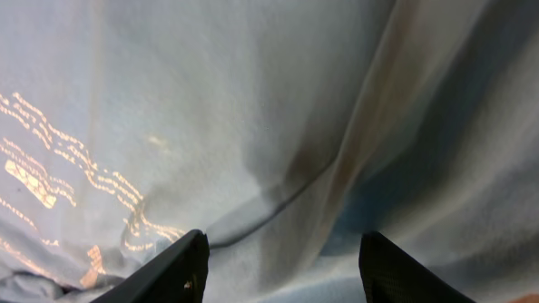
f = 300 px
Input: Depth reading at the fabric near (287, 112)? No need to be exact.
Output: 4 inches
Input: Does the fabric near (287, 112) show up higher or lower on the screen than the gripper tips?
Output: higher
